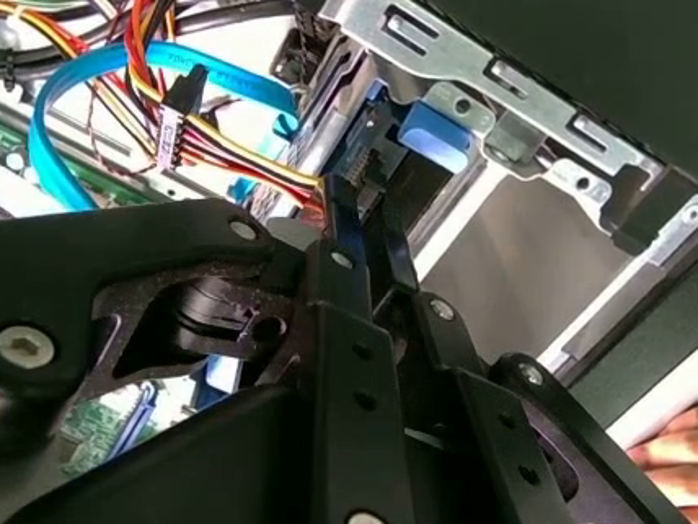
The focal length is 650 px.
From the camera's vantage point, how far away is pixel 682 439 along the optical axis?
1.281 ft

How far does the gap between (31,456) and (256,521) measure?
26mm

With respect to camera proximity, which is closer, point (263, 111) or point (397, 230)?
point (397, 230)

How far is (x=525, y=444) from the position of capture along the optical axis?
0.306 feet

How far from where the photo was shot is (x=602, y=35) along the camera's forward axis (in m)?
0.127

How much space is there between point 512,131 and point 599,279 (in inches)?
1.81

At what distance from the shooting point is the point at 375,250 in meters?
0.142

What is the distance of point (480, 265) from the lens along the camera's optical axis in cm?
28.3

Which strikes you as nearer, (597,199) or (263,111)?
(597,199)

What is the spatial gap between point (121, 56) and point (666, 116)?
0.436 ft

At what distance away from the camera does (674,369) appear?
6.61 inches

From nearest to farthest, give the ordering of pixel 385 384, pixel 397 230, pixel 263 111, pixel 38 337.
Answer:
1. pixel 38 337
2. pixel 385 384
3. pixel 397 230
4. pixel 263 111

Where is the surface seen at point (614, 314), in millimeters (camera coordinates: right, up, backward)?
(66, -13, -165)

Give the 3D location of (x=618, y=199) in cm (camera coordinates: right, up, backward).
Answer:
(6.4, 1.5, -15.6)

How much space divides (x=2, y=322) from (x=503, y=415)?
70 millimetres

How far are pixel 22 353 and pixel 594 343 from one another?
14.2 cm

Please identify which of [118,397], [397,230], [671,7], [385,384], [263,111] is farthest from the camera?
[118,397]

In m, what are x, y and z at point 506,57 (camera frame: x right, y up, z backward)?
(0.032, 0.041, -0.133)

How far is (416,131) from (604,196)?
0.166 ft

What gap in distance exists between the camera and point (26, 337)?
67 mm

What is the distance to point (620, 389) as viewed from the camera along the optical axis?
171 millimetres

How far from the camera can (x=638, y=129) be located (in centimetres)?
13.7

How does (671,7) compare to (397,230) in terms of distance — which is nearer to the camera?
(671,7)
